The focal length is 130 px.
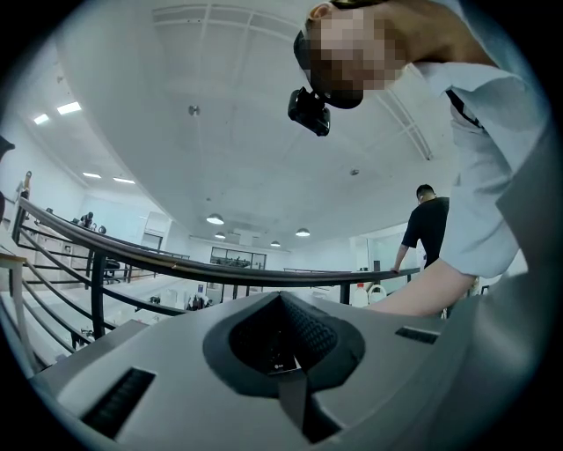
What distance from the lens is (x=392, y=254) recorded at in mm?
4049

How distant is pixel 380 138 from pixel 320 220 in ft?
12.226

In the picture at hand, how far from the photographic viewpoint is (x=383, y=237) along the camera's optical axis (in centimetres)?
453.3

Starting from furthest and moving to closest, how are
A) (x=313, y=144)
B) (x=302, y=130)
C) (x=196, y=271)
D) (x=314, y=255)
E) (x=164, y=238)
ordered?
1. (x=314, y=255)
2. (x=164, y=238)
3. (x=313, y=144)
4. (x=302, y=130)
5. (x=196, y=271)

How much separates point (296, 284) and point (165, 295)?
7.457m

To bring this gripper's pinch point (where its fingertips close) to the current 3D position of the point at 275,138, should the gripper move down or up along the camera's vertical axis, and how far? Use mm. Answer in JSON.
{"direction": "up", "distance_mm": 1911}

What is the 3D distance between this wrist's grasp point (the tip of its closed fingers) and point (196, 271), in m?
0.535

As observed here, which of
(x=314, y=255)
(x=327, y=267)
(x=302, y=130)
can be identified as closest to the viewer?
(x=302, y=130)

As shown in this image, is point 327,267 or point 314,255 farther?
point 314,255

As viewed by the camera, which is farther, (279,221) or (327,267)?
(279,221)

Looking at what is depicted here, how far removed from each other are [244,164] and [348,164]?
270.3 cm

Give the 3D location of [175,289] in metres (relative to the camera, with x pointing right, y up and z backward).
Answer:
(-5.302, -3.222, -5.196)

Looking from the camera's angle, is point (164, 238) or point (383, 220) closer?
point (383, 220)

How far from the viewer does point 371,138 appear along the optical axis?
2.203 metres

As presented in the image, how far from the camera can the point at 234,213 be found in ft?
19.462

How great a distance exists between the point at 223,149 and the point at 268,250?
5507 millimetres

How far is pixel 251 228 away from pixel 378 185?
19.655 ft

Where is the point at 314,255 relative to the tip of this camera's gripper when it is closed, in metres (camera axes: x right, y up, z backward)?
(1.536, -1.409, -5.959)

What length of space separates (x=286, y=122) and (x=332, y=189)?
256.2cm

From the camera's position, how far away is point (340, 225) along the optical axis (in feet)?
14.805

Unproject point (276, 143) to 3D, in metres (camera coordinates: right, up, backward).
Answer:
(-0.113, 1.819, -2.676)

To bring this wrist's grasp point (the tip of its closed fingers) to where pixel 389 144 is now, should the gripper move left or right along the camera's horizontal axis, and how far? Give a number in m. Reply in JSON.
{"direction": "right", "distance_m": 2.386}

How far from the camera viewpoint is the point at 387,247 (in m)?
4.295

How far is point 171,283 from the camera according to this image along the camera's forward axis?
12.245ft

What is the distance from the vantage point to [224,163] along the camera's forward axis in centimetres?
324.1

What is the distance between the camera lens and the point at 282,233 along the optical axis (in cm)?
743.6

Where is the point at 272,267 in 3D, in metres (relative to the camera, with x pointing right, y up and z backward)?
(-0.516, -2.314, -7.022)
